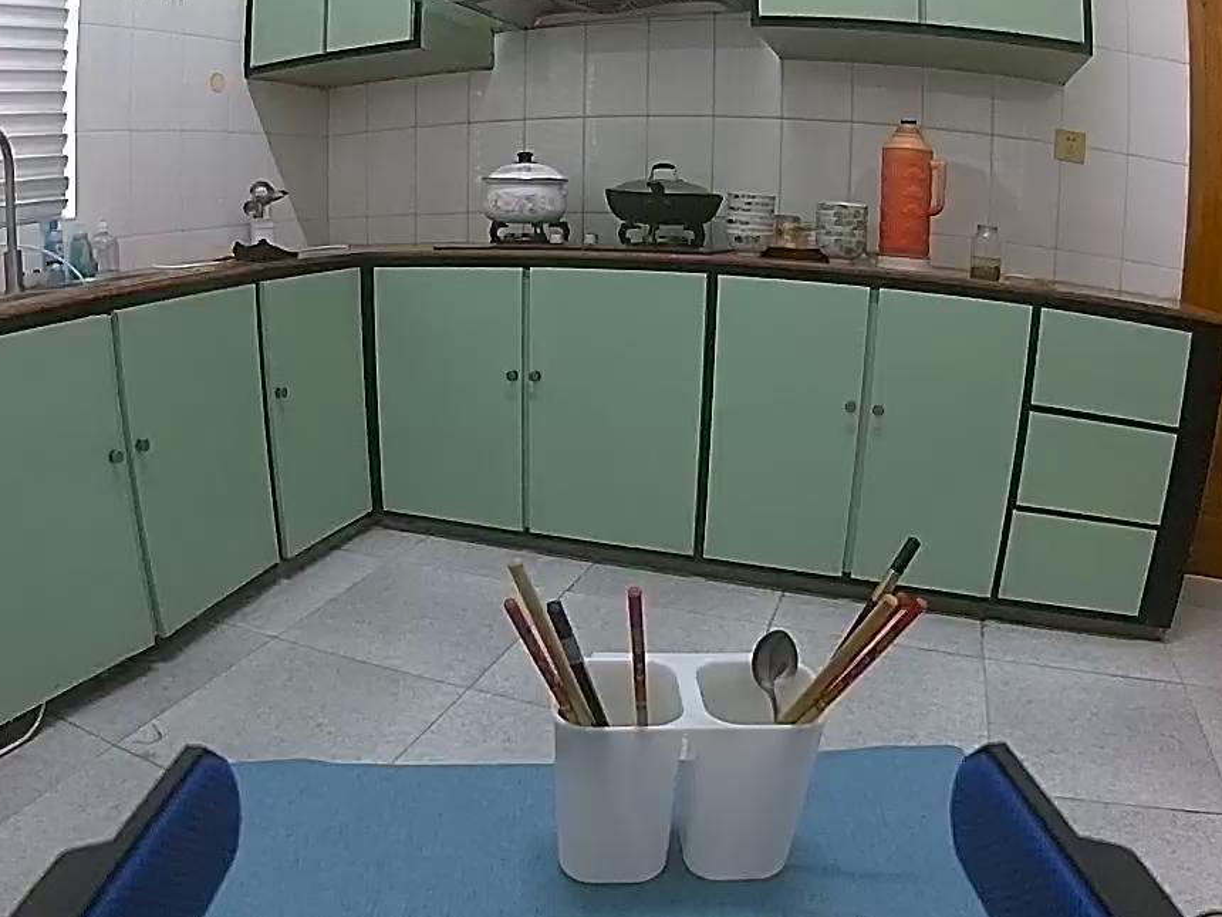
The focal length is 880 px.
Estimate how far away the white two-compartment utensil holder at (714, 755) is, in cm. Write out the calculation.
Real size ≈ 14.1 cm
Edges: (556, 767), (812, 767)
Apparent size = 812 - 556 = 256 px
Depth = focal length · real size / apparent size = 880 · 14.1 / 256 = 48.5 cm
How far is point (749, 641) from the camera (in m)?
1.853
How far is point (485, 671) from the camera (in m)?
1.717
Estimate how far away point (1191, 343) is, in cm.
155.1
